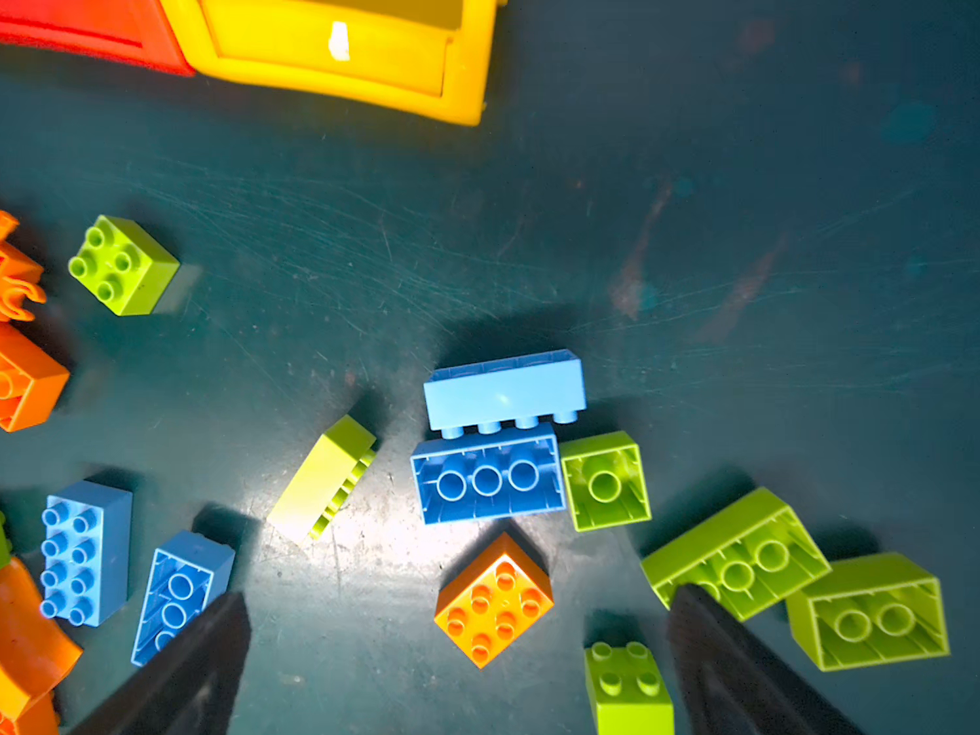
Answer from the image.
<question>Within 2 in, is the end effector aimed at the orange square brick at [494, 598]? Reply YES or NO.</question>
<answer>NO</answer>
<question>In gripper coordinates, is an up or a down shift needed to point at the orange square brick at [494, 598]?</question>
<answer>down</answer>
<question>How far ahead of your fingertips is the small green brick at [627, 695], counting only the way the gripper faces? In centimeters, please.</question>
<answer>4.9 cm</answer>
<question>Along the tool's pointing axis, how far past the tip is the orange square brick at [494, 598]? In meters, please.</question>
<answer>0.074 m</answer>
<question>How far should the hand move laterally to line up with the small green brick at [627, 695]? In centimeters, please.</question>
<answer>8.3 cm to the right</answer>
